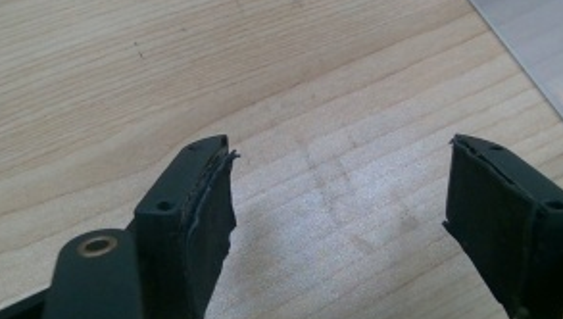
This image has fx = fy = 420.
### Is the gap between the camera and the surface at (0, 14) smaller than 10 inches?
Yes.

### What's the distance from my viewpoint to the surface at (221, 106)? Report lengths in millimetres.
150 millimetres or so.

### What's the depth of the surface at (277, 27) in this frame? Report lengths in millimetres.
Looks like 160 millimetres.

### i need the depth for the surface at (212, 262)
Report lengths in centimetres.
It's 8.6 centimetres away.

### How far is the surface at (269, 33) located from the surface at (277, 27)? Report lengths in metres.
That's roughly 0.004 metres.

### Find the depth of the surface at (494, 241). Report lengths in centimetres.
Somewhere near 8.1 centimetres.

